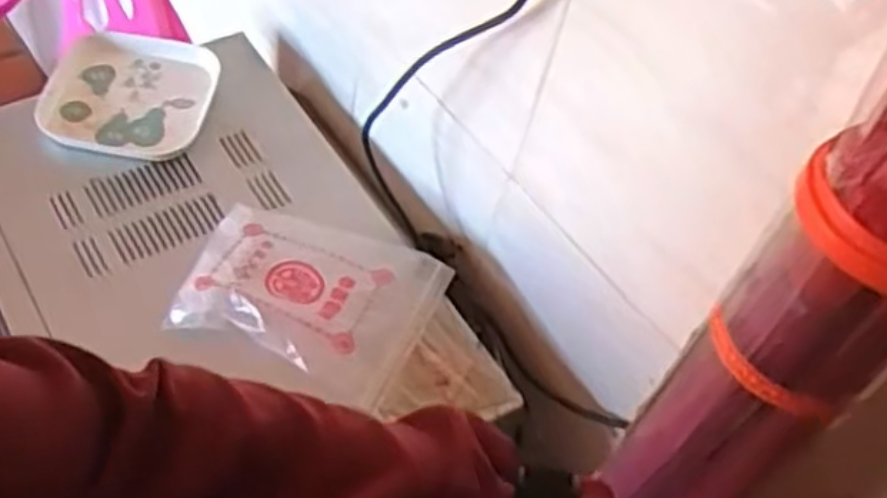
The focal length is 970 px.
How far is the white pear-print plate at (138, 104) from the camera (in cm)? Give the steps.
Endpoints: (37, 98), (214, 98)
Actual size ≈ 16.1 cm
Size in the image = 214 - 37 = 177 px
Depth = focal length · actual size / size in the image = 970 · 16.1 / 177 = 88.2 cm
